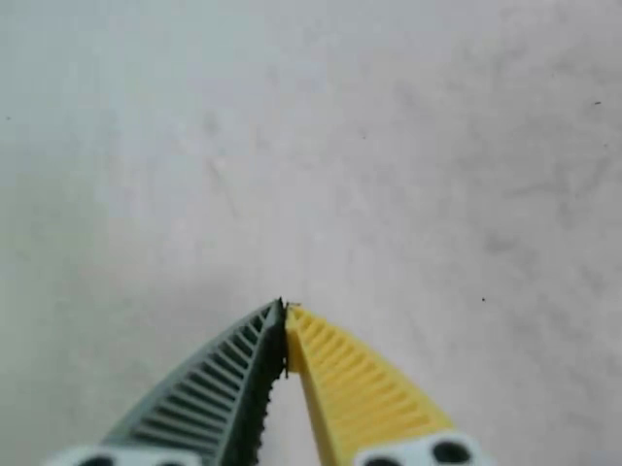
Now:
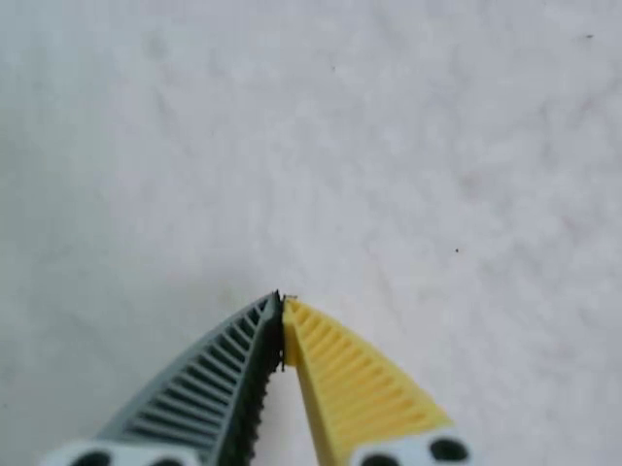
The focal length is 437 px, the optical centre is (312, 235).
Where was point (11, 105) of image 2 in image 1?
[83, 163]
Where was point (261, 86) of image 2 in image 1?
[302, 147]
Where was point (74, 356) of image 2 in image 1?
[130, 388]
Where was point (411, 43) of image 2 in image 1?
[435, 108]
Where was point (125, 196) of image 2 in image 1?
[180, 243]
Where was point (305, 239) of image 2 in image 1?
[341, 283]
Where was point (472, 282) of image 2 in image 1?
[498, 326]
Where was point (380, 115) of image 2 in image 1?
[408, 171]
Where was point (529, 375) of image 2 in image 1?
[555, 416]
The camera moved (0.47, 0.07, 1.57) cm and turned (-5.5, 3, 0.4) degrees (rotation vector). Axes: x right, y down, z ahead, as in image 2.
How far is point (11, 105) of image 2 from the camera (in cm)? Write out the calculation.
In image 1: (83, 163)
Lens distortion: small
Without the rotation = (83, 163) rotated by (5.5, -3, -0.4) degrees = (47, 118)
Parallax in x = 47 − 11 = 36 px
Pixels from centre = 47 − 312 = -265 px
Depth = (focal length × move right − pixels from centre × move ahead) / parallax = (437 × 0.47 − (-265) × 1.57) / 36 = (205.39 − (-416.05)) / 36 = 621.44 / 36 = 17.3 cm
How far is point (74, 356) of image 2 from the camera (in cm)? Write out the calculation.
In image 1: (130, 388)
Lens distortion: small
Without the rotation = (130, 388) rotated by (5.5, -3, -0.4) degrees = (109, 347)
Parallax in x = 109 − 74 = 35 px
Pixels from centre = 109 − 312 = -203 px
Depth = (focal length × move right − pixels from centre × move ahead) / parallax = (437 × 0.47 − (-203) × 1.57) / 35 = (205.39 − (-318.71)) / 35 = 524.1 / 35 = 15.0 cm
